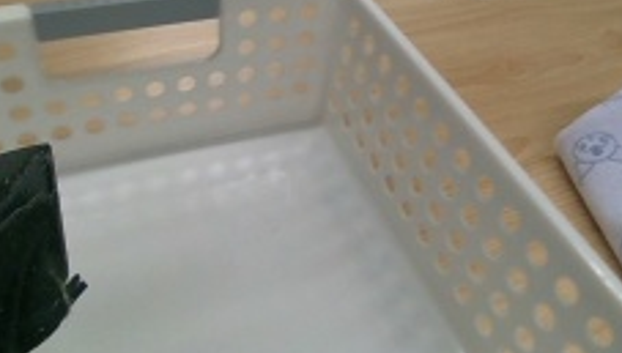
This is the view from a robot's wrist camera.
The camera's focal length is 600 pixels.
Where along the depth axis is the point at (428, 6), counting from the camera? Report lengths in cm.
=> 43.1cm
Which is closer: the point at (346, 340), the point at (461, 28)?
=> the point at (346, 340)
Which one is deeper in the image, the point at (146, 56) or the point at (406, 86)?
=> the point at (146, 56)
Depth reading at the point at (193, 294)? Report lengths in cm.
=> 24.6cm
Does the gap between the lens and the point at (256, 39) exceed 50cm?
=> no
